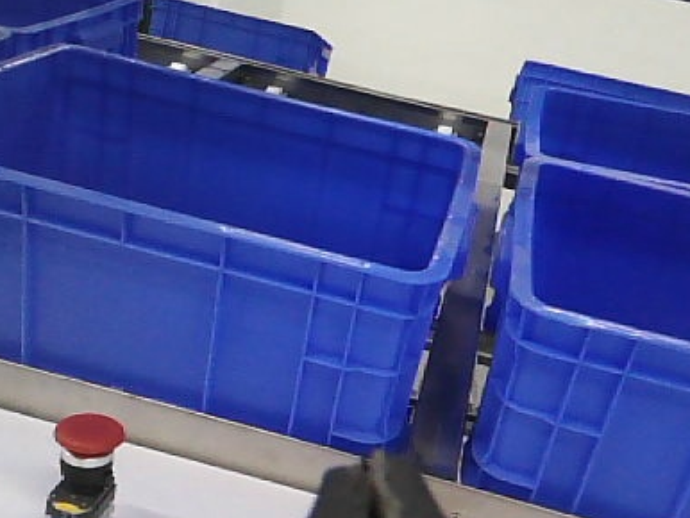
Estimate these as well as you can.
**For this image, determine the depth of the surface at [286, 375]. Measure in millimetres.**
607

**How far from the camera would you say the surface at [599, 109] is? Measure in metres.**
1.112

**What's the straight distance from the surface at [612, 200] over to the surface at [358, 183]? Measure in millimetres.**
242

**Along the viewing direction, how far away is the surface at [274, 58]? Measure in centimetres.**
208.7

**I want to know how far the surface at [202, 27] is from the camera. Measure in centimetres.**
210.9

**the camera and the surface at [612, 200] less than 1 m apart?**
Yes

